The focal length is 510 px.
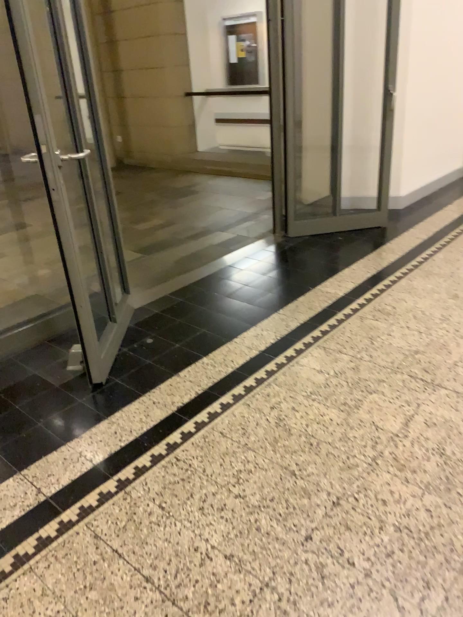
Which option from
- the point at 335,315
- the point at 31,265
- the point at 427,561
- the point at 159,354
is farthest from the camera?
the point at 31,265

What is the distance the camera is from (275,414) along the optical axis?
2148mm

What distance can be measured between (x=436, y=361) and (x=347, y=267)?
4.07ft

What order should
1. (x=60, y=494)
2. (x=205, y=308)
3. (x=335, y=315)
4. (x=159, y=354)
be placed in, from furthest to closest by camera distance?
(x=205, y=308)
(x=335, y=315)
(x=159, y=354)
(x=60, y=494)

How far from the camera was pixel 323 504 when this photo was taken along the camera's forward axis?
1703 mm

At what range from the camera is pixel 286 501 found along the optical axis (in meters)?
1.72

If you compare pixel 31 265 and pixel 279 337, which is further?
pixel 31 265

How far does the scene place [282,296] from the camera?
3.17 m

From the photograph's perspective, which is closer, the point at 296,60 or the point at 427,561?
the point at 427,561

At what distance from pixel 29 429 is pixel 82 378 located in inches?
14.7

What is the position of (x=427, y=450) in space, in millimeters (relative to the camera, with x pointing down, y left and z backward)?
(550, -724, -1896)

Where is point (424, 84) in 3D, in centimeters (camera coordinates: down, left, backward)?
(-183, -163, -433)

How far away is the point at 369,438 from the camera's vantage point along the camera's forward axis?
1.97 metres

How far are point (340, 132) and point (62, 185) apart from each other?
3068 millimetres

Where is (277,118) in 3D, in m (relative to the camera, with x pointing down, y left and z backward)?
(-1.38, -0.35, -3.87)

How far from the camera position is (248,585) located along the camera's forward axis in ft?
4.78

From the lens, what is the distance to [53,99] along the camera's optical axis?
1.92 metres

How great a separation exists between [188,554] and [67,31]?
6.96ft

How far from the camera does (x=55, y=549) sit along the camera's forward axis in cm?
162

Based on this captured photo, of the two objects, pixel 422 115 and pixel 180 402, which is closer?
pixel 180 402

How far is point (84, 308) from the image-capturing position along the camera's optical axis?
2.30m

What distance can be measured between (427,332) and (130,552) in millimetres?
1807

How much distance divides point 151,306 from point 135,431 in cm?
118
